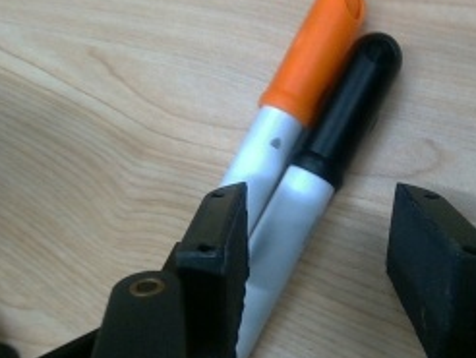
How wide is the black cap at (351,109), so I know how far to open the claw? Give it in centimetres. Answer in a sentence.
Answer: The width across the black cap at (351,109) works out to 1.4 centimetres.
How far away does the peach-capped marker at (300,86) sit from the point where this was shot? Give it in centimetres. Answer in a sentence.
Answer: From where the picture was taken, the peach-capped marker at (300,86) is about 12.0 centimetres away.
